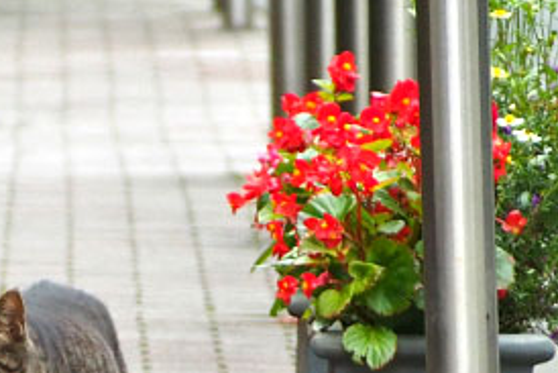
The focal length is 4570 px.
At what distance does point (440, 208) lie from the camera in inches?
461

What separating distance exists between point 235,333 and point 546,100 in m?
5.50

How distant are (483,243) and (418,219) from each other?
28.2 inches

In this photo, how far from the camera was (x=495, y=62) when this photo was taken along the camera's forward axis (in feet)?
43.5

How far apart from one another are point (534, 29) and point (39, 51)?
2136 centimetres

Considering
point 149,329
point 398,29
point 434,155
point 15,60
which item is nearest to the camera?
point 434,155

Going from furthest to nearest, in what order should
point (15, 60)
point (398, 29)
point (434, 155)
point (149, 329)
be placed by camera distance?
1. point (15, 60)
2. point (149, 329)
3. point (398, 29)
4. point (434, 155)

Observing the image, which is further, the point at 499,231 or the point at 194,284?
the point at 194,284

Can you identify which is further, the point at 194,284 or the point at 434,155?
the point at 194,284

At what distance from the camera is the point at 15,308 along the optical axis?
1154 cm

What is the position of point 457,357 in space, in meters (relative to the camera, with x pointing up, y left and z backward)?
(-0.44, -0.46, -11.76)

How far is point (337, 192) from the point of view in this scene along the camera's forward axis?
12399mm

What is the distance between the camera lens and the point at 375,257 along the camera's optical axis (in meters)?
12.4

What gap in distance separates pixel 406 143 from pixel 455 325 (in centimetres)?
95

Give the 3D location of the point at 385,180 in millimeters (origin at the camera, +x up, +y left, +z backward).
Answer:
(16, -290, -12395)

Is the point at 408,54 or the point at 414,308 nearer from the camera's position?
the point at 414,308

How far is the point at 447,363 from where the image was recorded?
11786 mm

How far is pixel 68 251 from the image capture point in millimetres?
21163

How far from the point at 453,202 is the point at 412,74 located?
3.15 metres

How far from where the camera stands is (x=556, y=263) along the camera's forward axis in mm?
12636

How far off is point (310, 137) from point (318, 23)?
6.58 m

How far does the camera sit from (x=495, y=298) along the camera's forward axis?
1184 centimetres

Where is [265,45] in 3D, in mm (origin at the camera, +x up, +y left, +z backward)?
(1091, 103, -35510)
